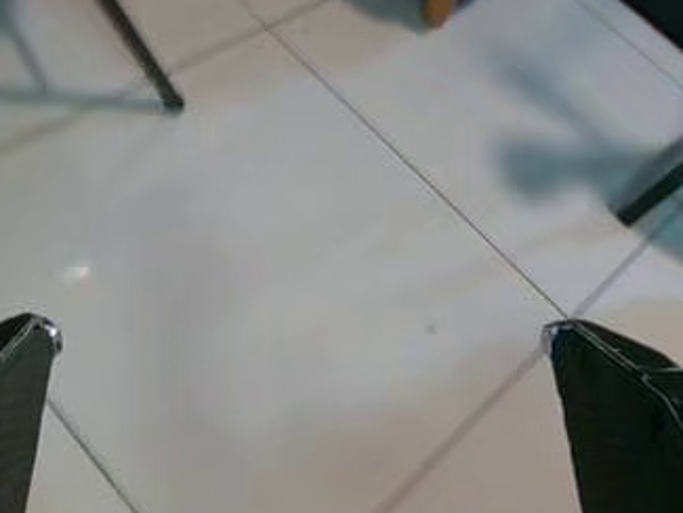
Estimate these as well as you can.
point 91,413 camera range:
80 centimetres
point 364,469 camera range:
88 centimetres
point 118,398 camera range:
81 centimetres
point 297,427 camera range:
87 centimetres
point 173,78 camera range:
102 centimetres
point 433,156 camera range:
111 centimetres
